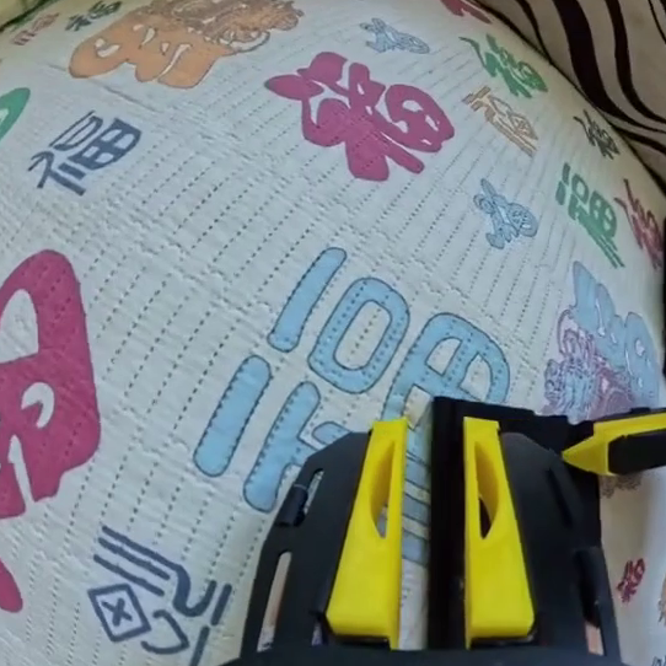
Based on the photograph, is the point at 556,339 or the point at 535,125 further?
the point at 535,125

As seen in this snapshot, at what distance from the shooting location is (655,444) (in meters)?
0.095

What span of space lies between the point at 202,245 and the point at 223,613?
4.80 inches

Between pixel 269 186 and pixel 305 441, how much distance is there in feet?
0.324

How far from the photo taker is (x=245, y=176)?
5.35 inches

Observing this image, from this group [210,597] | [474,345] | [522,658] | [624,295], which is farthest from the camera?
[624,295]

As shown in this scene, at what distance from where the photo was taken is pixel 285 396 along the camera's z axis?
0.113m

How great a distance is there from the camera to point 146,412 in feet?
0.334

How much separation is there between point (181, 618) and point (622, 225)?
14.36 inches

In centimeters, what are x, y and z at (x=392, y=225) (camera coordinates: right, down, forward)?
(2.3, -4.6, 14.5)

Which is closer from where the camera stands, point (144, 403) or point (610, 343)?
point (144, 403)

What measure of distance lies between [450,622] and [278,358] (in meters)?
0.117

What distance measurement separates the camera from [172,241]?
0.121 metres

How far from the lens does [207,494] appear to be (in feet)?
0.321

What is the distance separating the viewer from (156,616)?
0.080 meters

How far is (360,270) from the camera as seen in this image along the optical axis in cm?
13.4

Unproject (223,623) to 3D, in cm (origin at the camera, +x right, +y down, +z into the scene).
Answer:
(-4.3, 8.7, 8.4)

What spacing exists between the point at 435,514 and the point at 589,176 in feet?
0.930

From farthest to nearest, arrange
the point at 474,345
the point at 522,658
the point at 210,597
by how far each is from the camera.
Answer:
the point at 474,345, the point at 210,597, the point at 522,658

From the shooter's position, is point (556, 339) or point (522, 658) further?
point (556, 339)

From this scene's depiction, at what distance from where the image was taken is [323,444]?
0.373 feet

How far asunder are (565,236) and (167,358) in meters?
0.217

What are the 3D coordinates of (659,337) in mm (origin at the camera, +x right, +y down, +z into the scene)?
(247, -12, 188)
